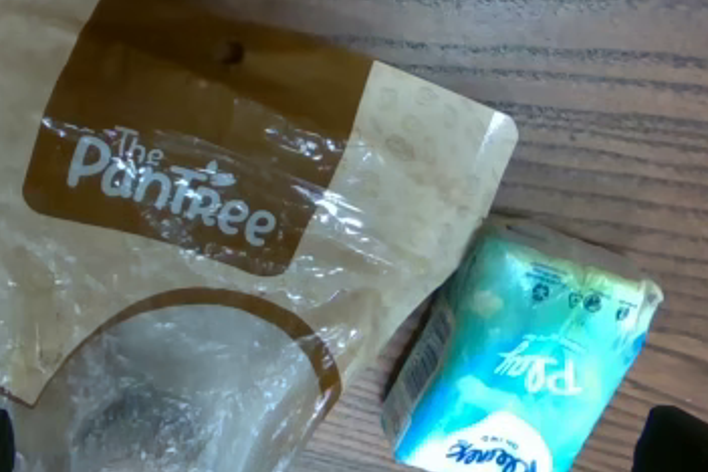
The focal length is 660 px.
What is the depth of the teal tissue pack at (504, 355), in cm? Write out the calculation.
Actual size ≈ 5.5 cm
Edges: (429, 317), (605, 407)
Apparent size = √((605 − 429)² + (407 − 317)²) = 198 px
Depth = focal length × actual size ÷ apparent size = 660 × 5.5 ÷ 198 = 18.3 cm
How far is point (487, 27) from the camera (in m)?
0.17
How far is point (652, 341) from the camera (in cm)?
20.6
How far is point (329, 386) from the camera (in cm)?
18.8
